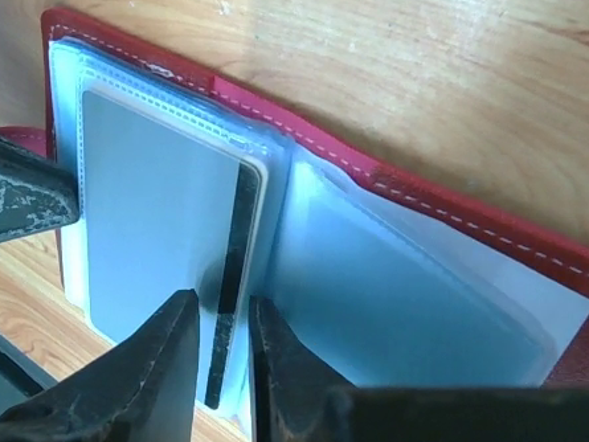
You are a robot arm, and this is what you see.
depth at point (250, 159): 12.1 cm
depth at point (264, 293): 14.0 cm
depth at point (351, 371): 13.4 cm
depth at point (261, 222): 12.8 cm
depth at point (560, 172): 9.9 cm
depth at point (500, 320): 10.8 cm
